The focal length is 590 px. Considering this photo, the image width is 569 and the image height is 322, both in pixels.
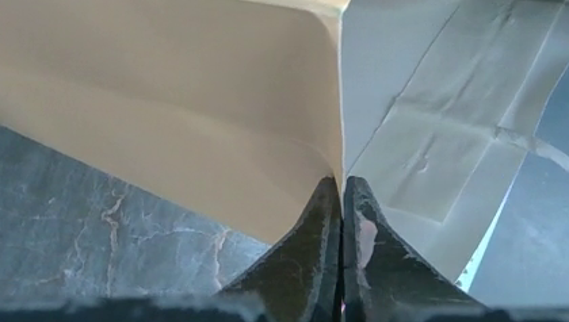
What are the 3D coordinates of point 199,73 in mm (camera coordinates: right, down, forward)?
(-19, -20, 136)

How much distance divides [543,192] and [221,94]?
42.8 cm

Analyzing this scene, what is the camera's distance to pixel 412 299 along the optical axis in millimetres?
76

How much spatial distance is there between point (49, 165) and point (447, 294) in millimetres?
293

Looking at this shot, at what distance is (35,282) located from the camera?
321mm

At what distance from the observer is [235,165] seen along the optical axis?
16.4 cm

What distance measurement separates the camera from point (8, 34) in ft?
0.531

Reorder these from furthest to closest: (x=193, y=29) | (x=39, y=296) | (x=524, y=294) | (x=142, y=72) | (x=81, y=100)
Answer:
1. (x=524, y=294)
2. (x=39, y=296)
3. (x=81, y=100)
4. (x=142, y=72)
5. (x=193, y=29)

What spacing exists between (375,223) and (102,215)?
258 mm

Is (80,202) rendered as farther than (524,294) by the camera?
No

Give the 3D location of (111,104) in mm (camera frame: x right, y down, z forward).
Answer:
(-48, -16, 169)

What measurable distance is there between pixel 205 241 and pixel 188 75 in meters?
0.234

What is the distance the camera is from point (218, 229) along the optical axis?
366mm

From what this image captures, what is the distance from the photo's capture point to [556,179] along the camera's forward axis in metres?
0.498

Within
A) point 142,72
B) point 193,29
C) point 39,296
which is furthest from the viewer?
point 39,296

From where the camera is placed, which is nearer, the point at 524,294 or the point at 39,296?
the point at 39,296

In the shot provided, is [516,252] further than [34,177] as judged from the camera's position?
Yes

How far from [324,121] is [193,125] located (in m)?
0.044

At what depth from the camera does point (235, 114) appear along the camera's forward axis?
0.470ft

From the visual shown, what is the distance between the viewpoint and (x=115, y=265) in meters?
0.339

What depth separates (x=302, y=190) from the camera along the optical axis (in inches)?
6.12

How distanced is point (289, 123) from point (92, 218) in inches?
9.07

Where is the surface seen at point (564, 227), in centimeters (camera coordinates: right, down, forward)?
(24.5, 5.9, 49.4)
